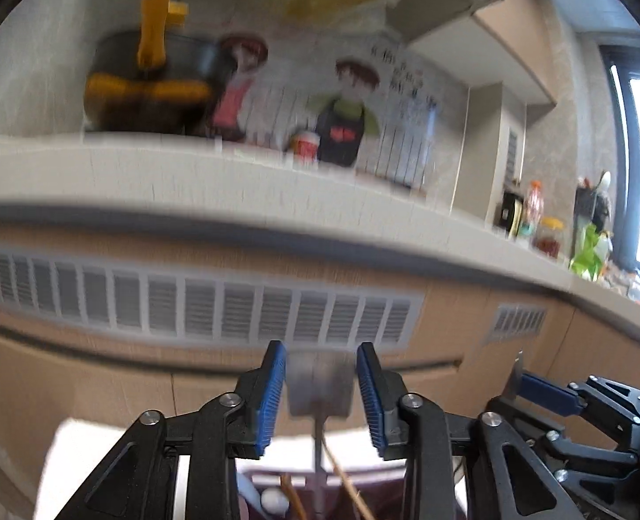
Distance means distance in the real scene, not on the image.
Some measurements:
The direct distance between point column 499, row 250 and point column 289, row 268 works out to 10.8 inches.
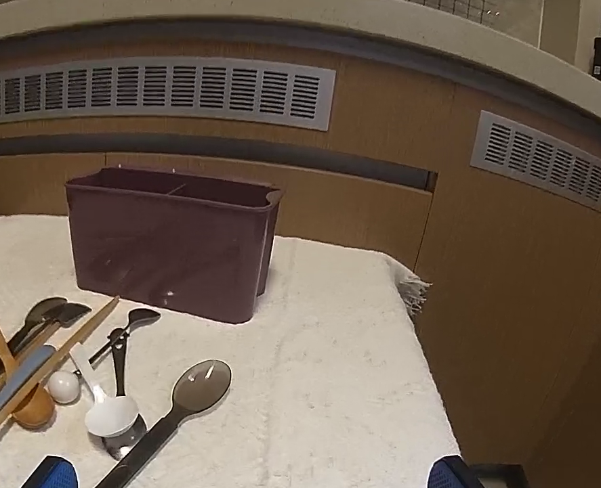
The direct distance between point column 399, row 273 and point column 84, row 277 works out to 15.4 inches.
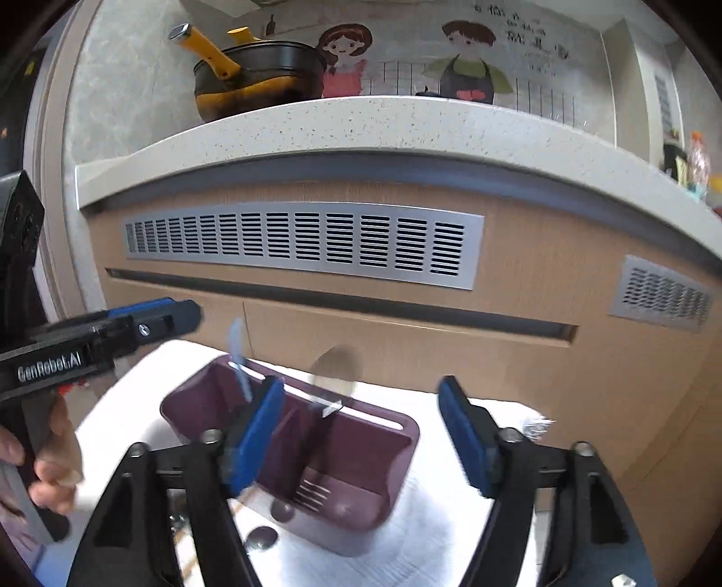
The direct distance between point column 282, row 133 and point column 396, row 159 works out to 4.5 inches.
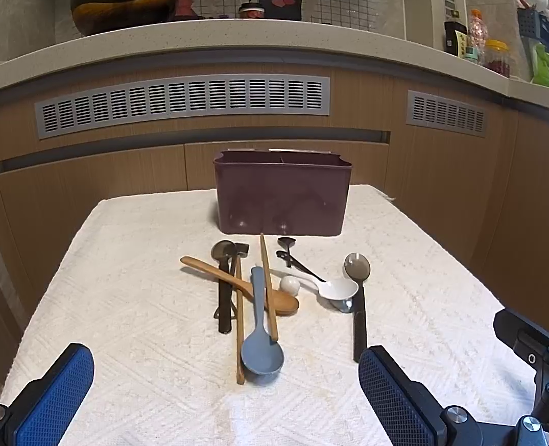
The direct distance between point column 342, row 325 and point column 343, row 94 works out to 18.8 inches.
